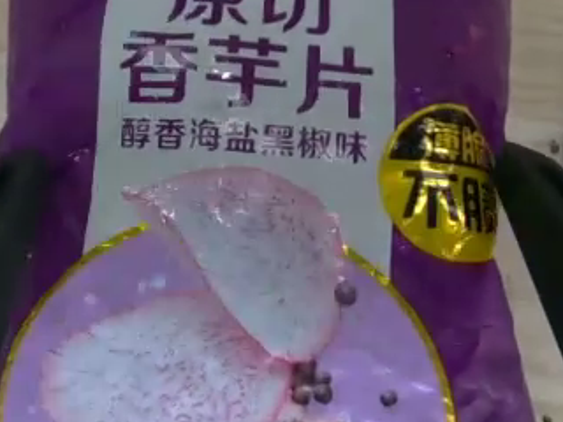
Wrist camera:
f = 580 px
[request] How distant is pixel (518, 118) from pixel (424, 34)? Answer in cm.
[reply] Approximately 12.4 centimeters.
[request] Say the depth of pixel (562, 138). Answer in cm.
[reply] The camera is 22.9 centimeters from pixel (562, 138).
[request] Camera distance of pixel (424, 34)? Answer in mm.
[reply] Looks like 122 millimeters.
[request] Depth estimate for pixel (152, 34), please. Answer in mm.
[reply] Roughly 116 millimeters.
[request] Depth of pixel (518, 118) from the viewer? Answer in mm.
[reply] Its depth is about 230 millimeters.
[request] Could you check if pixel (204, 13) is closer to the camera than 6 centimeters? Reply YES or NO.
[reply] NO
